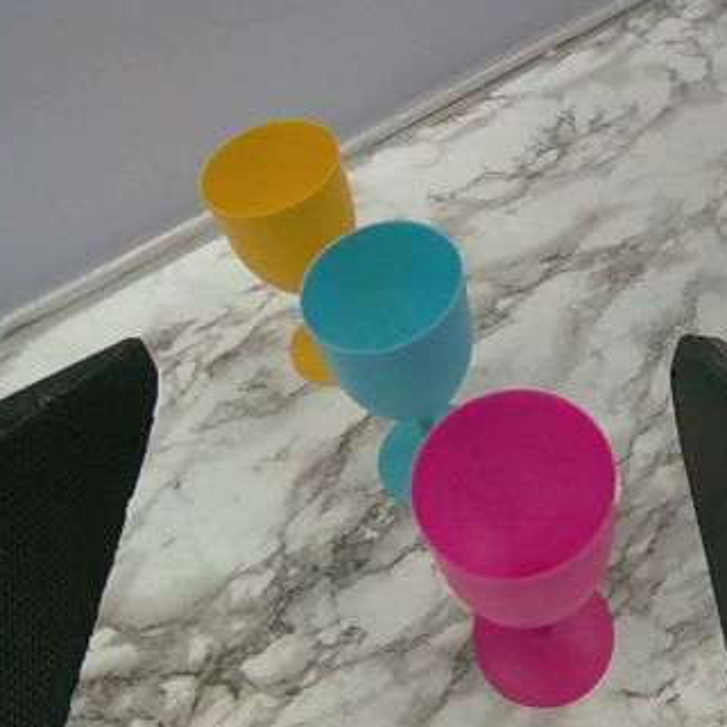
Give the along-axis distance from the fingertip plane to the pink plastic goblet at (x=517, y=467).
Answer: around 4 inches
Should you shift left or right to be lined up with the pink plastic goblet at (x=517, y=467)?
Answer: right
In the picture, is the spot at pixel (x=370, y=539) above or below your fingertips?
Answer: below
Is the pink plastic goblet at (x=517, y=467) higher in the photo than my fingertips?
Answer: no
